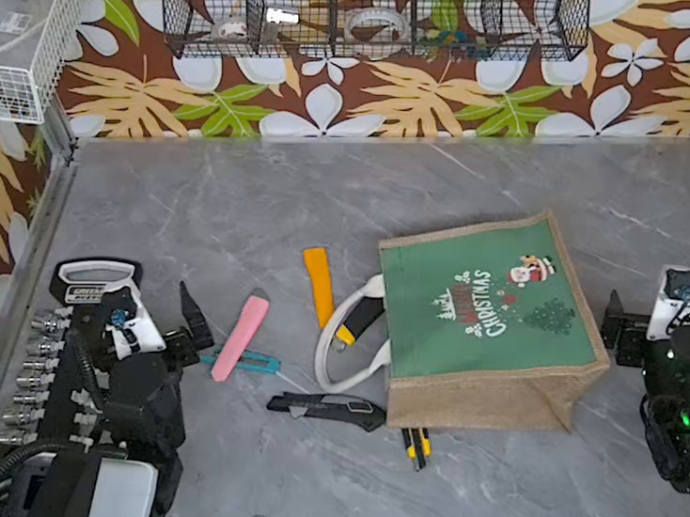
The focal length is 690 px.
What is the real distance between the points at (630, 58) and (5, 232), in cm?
104.4
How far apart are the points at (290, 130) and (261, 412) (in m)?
0.534
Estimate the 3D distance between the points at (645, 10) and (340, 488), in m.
0.827
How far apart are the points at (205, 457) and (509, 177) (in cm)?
67.4
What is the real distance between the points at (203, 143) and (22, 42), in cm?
42.5
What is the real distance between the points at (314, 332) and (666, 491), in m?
0.496
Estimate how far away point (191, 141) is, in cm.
125.3
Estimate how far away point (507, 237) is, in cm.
93.7
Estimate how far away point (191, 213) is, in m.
1.124
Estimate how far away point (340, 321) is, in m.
0.980
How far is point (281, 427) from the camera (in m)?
0.905
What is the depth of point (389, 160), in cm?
120.9
